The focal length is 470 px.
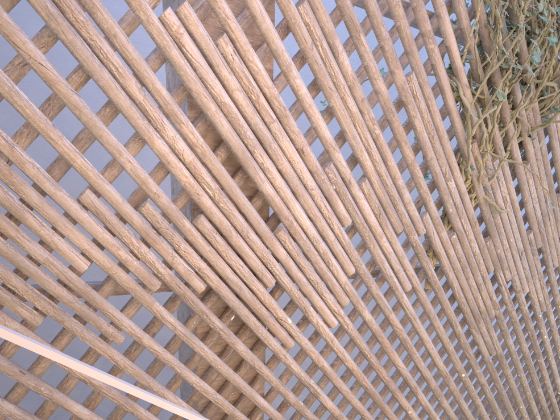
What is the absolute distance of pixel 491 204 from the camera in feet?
6.29

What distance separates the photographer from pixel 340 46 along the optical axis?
1.47 metres

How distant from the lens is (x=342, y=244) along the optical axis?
1523mm

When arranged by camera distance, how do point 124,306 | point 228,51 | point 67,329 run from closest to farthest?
point 67,329
point 124,306
point 228,51

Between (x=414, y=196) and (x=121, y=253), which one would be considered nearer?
(x=121, y=253)

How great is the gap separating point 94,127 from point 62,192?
15 cm

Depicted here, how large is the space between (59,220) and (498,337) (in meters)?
2.02

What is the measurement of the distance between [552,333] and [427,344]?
108cm

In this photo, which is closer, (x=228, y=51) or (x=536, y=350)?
(x=228, y=51)

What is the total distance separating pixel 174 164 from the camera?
120cm

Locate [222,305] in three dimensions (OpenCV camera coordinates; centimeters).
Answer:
(-17, 26, 138)

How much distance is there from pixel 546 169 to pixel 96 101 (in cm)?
206

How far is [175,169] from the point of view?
3.95ft

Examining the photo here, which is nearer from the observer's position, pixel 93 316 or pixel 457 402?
pixel 93 316

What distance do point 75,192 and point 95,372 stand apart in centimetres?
220

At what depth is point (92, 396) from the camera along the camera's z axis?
113cm

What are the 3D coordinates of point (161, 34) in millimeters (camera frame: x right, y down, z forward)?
(-246, -336, 1190)

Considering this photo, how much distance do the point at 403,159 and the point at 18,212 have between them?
1.15 m

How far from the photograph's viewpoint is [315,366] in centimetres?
156

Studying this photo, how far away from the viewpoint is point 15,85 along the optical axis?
3.37 feet

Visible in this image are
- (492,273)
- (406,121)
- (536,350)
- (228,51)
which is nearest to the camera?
(228,51)

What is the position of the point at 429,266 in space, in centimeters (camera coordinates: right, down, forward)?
(55, 20, 177)

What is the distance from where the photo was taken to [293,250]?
141cm
